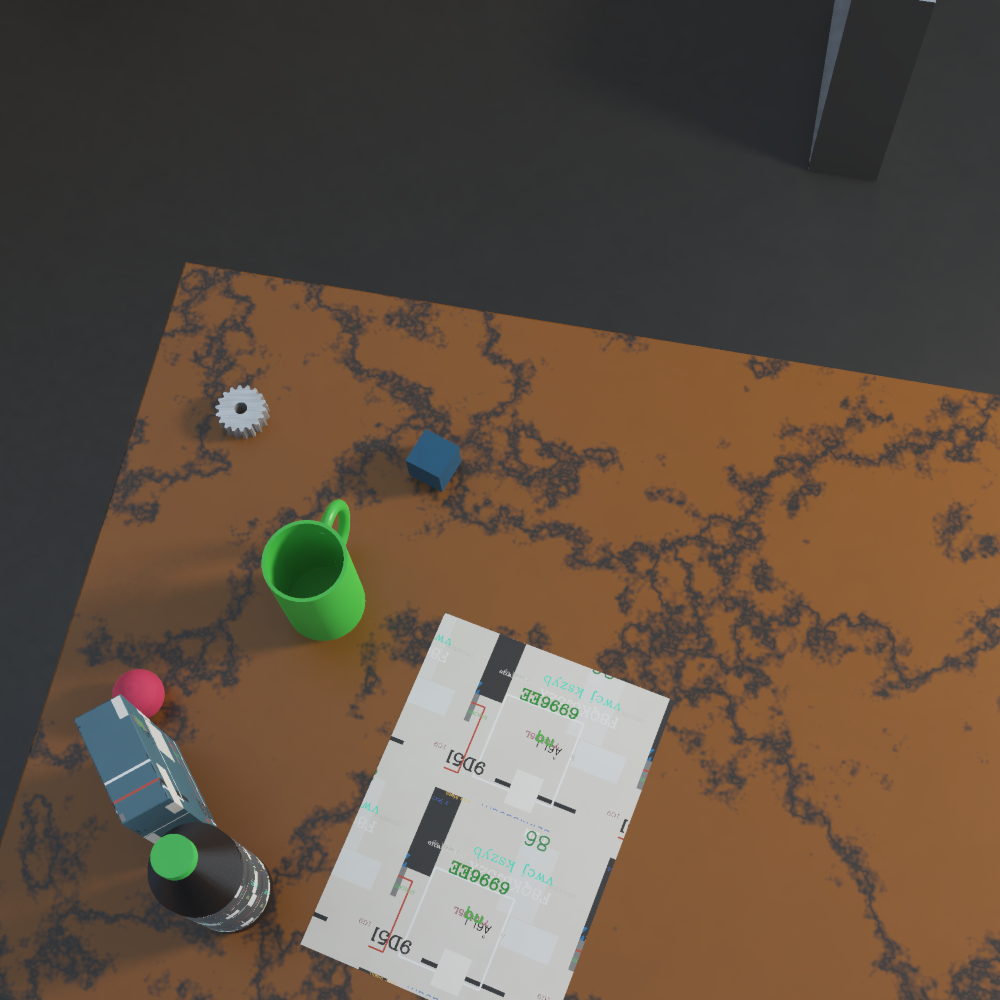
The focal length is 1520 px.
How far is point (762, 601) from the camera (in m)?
1.305
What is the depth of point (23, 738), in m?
2.193
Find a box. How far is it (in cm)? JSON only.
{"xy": [141, 770], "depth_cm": 109.9}
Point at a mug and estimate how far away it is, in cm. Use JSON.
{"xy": [312, 571], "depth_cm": 132.8}
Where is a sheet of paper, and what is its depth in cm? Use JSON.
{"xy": [490, 822], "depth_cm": 124.6}
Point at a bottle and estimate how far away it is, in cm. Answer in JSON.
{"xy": [209, 878], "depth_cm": 107.8}
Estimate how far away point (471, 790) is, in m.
1.257
